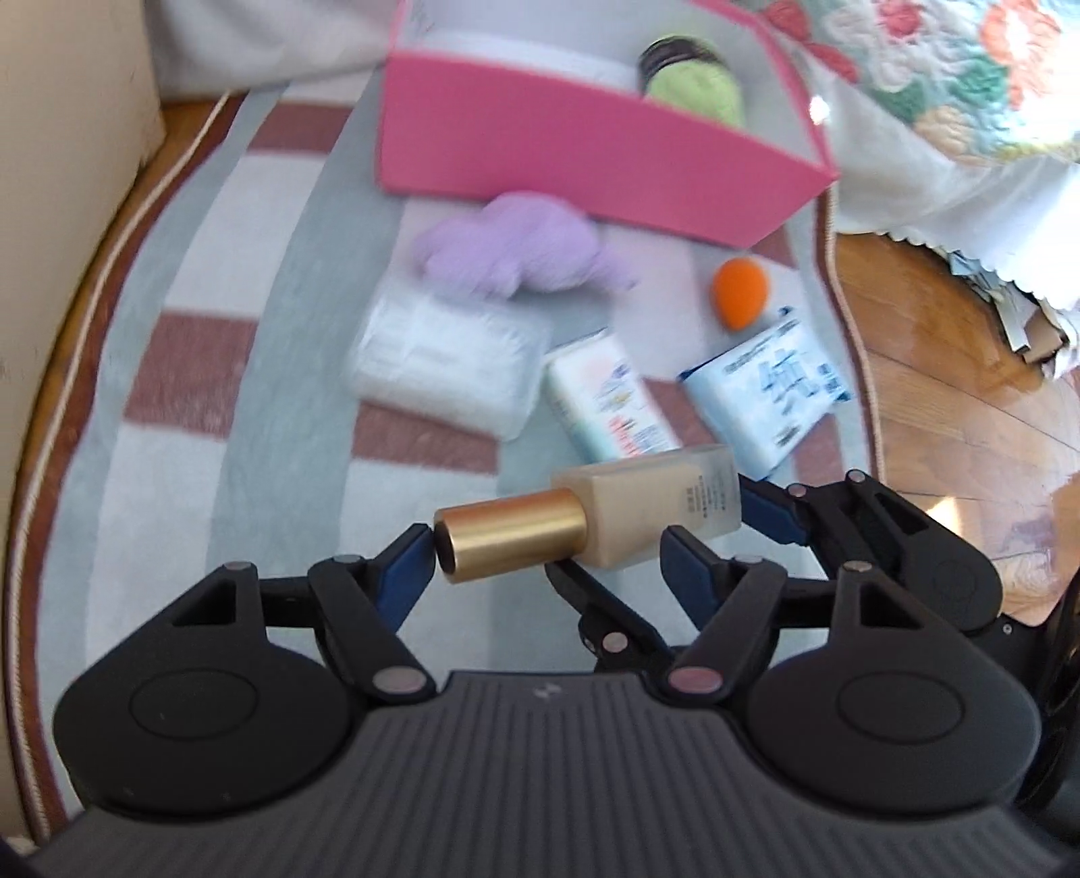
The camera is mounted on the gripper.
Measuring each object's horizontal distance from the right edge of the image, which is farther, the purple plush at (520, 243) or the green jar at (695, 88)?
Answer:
The purple plush.
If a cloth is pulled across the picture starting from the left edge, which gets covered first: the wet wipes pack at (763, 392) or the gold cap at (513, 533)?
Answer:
The gold cap.
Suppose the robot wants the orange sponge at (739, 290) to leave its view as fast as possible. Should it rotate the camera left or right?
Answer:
Left.
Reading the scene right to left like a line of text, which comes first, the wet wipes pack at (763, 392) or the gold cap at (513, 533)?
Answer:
The wet wipes pack.
